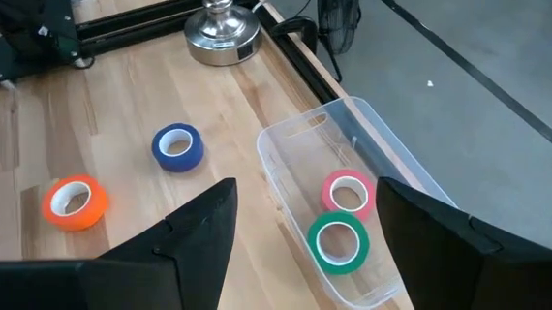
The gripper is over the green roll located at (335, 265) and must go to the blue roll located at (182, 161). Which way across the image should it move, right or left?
left
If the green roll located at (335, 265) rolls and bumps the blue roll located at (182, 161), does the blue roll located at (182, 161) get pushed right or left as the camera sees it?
left
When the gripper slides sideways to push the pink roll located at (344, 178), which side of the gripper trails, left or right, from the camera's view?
left
